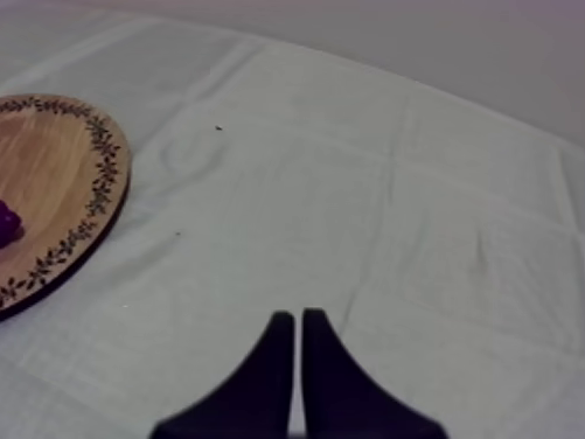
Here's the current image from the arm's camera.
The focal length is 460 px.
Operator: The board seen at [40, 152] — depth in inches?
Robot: 14.0 inches
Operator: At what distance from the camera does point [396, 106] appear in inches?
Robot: 20.5 inches
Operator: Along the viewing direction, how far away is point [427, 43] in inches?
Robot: 21.4 inches
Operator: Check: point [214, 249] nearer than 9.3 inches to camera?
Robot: No
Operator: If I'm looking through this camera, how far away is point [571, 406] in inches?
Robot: 10.9 inches
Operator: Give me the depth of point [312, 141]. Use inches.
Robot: 17.4 inches
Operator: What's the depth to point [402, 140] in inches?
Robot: 18.5 inches
